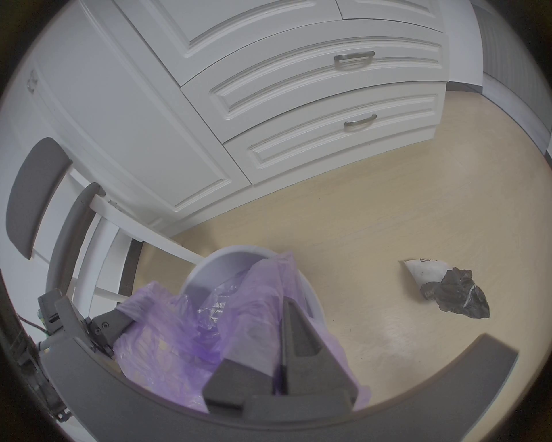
- Would you say the point at (x=205, y=102) lies more than 60 centimeters from where the camera is? Answer yes or no.
- No
- Would you say the point at (x=297, y=164) lies more than 70 centimeters from where the camera is? Answer yes or no.
- No
- Would you say the point at (x=370, y=310) lies more than 12 centimeters from where the camera is? Answer yes or no.
- Yes
- Would you say the point at (x=339, y=230) lies more than 50 centimeters from where the camera is? Answer yes or no.
- No
